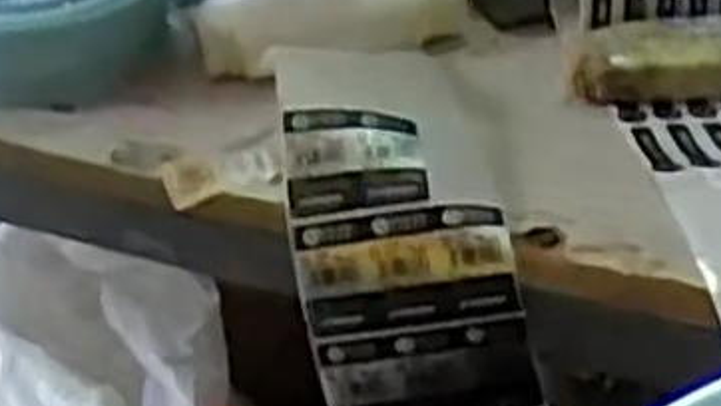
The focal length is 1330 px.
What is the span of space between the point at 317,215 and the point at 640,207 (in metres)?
0.14

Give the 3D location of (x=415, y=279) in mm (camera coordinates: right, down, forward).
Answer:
(24, 34, 593)

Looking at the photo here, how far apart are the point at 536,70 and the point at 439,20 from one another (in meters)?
0.06

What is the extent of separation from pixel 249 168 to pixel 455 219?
112 millimetres

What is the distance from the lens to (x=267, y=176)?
0.63m

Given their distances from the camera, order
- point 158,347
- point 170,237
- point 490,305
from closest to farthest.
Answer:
point 490,305 → point 170,237 → point 158,347

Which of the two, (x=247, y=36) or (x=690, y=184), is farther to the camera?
(x=247, y=36)

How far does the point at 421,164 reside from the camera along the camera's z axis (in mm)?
604

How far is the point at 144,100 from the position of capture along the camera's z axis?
683 millimetres

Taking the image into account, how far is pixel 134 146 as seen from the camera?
668 mm

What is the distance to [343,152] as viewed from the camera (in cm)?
61.0

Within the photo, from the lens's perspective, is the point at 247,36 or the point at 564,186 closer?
the point at 564,186

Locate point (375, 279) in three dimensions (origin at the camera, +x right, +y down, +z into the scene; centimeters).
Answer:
(0.7, 3.4, 59.8)

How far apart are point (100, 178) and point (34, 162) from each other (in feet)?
0.11

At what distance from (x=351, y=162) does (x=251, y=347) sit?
559 millimetres

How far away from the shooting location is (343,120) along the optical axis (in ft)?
1.99

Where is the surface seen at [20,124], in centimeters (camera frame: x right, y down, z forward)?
(-17.6, -4.1, 69.8)

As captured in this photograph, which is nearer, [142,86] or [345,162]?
[345,162]

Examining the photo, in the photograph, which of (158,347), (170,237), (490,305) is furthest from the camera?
(158,347)

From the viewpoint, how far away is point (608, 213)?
597mm

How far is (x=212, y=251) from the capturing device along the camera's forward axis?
643 mm

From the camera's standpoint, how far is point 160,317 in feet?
3.33

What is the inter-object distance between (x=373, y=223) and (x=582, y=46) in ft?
0.54
